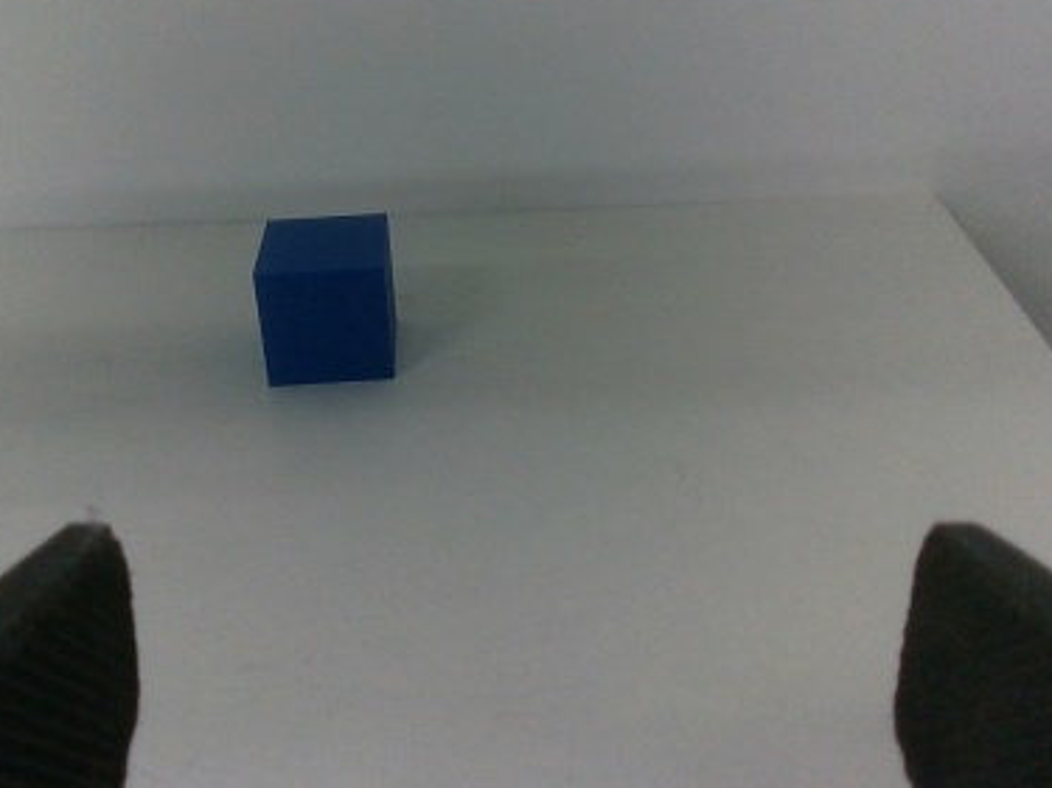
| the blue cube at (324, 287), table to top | 54 millimeters |
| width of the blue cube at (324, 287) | 52 millimeters |
